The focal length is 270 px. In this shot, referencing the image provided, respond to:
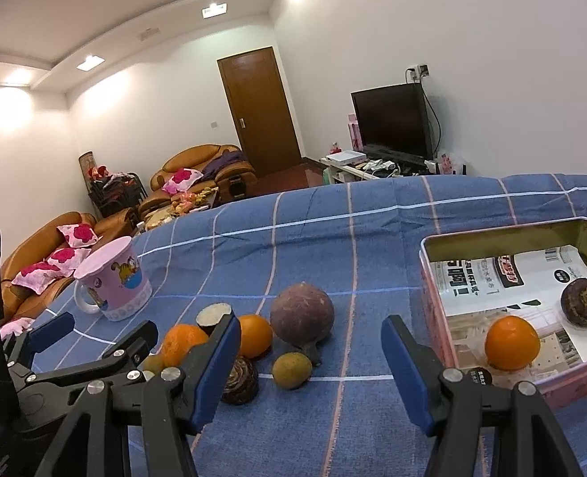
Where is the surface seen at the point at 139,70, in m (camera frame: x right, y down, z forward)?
(-2.458, -2.646, 3.196)

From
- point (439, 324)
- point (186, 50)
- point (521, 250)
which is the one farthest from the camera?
point (186, 50)

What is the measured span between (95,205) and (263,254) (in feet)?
14.099

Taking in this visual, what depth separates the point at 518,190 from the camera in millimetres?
219

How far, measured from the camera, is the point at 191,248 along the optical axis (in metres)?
0.367

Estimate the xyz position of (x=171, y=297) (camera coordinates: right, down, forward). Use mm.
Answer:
(-154, 73, 316)

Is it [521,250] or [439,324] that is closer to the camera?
[439,324]

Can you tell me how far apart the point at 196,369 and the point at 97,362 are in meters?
0.082

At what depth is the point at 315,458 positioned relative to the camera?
11.9cm

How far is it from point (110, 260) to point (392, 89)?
1644 millimetres

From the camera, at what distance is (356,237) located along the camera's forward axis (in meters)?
0.277

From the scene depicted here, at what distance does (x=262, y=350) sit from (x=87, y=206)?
15.205 ft

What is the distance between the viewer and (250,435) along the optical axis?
14.1 centimetres

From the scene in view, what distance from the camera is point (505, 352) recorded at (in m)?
0.119

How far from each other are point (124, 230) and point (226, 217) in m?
3.025

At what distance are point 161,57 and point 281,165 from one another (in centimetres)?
276.7

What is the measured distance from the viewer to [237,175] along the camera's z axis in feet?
10.465

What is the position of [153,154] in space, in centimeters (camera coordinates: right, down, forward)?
(-218.9, -132.2, 374.1)

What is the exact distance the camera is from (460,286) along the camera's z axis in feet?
0.658

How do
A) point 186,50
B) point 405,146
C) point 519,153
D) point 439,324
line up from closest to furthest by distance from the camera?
point 439,324, point 519,153, point 405,146, point 186,50

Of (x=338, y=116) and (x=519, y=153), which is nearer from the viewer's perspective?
(x=519, y=153)

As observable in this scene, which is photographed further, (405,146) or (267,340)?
(405,146)

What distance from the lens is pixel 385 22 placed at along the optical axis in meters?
1.311
